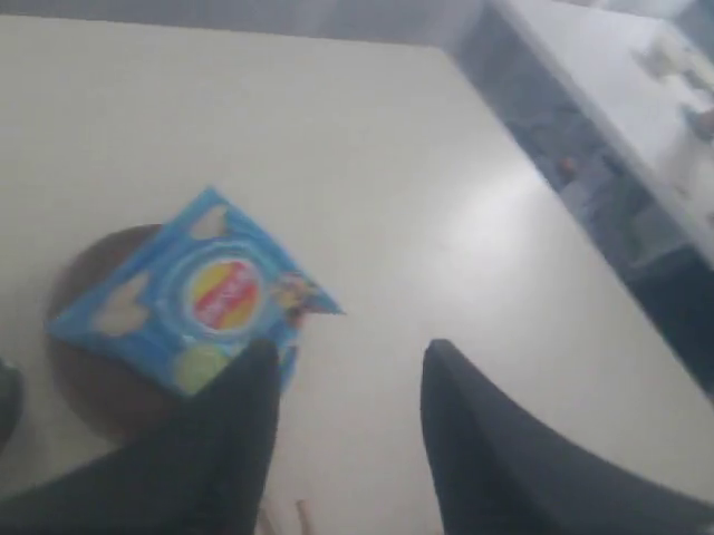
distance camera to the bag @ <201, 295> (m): 0.312
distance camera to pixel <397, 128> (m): 0.590
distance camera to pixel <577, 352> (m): 0.543
